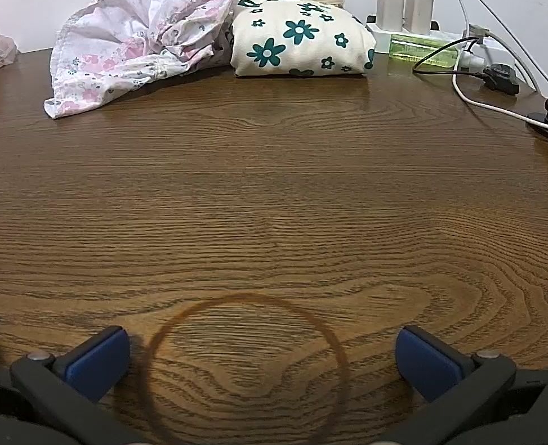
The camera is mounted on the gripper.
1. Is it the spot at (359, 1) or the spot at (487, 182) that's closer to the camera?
The spot at (487, 182)
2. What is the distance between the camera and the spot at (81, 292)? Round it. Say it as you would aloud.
Eighteen centimetres
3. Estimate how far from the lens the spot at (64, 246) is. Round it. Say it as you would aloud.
Twenty-one centimetres
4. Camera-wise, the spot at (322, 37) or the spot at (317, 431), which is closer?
The spot at (317, 431)
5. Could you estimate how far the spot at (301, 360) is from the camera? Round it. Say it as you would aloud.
Sixteen centimetres
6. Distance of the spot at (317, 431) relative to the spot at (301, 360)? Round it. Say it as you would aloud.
Three centimetres
